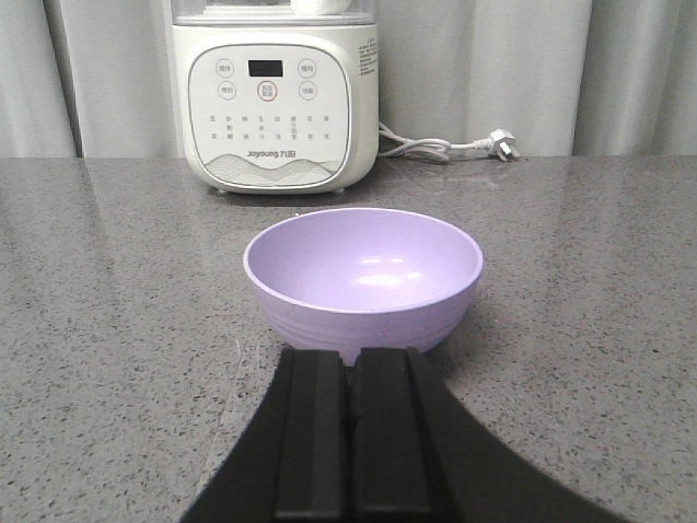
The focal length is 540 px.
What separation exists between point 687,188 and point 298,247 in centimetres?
44.9

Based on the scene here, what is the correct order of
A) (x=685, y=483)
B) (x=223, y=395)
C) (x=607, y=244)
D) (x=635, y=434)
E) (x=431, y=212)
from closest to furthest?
(x=685, y=483) → (x=635, y=434) → (x=223, y=395) → (x=607, y=244) → (x=431, y=212)

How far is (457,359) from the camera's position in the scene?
0.306 m

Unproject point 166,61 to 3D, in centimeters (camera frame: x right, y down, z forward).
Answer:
(-22.5, -24.8, 66.8)

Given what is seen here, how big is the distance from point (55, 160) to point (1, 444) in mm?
533

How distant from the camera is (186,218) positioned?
0.508 metres

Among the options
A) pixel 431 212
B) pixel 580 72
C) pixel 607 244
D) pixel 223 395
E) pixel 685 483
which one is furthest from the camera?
pixel 580 72

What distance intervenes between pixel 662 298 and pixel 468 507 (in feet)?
1.174

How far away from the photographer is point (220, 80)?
47.5 centimetres

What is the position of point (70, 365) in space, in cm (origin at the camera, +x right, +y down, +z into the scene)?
(-15.6, 5.8, 30.7)

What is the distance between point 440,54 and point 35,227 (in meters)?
0.473

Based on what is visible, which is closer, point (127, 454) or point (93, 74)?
point (127, 454)

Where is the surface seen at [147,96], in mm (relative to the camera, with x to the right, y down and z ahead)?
(-253, -208, 678)

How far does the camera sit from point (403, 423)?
0.289ft

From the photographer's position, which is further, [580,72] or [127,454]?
[580,72]

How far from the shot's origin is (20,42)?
2.118ft

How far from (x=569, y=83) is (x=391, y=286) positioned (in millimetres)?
447

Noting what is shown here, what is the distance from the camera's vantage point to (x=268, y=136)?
19.39 inches

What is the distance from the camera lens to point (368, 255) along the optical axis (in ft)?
1.155

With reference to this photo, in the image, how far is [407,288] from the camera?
1.097 feet

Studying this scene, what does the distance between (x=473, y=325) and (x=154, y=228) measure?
11.89 inches

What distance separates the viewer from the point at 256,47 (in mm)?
462

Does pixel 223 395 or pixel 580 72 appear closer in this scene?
pixel 223 395
